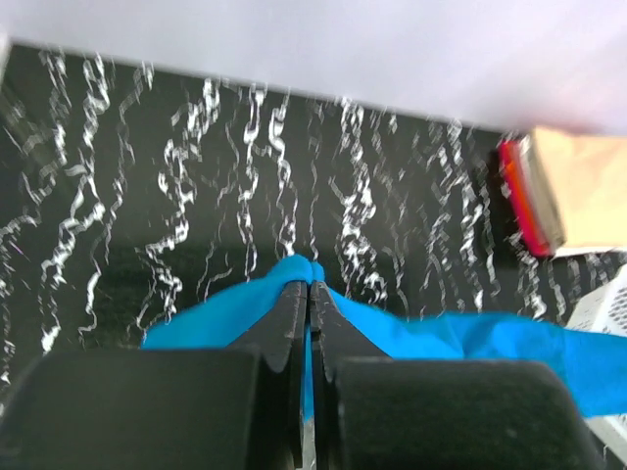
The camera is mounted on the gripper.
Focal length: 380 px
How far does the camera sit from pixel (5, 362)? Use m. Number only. 0.413
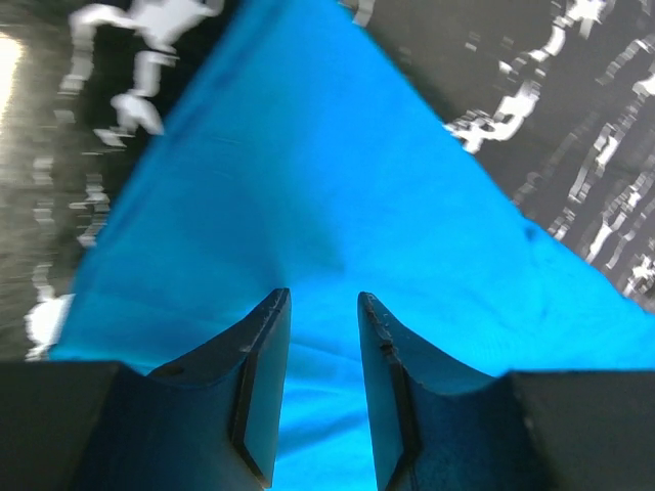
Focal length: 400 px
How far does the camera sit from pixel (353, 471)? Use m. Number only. 0.241
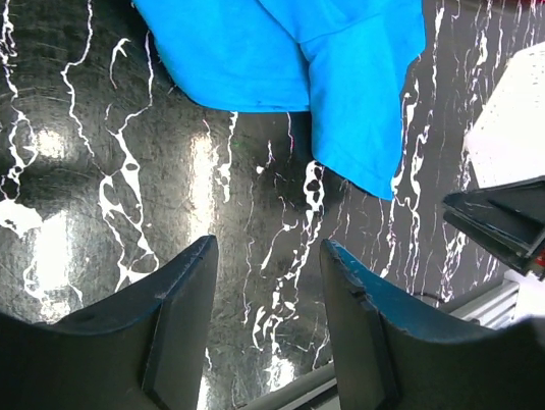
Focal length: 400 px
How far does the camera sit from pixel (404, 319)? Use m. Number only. 0.076
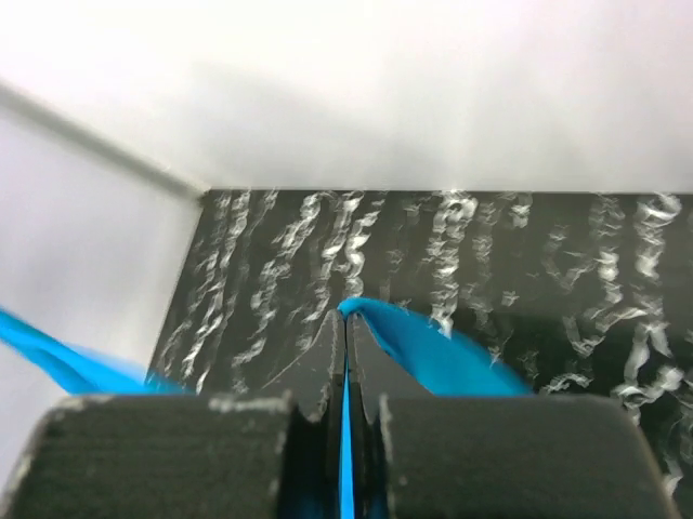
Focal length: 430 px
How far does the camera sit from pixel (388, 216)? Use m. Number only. 0.594
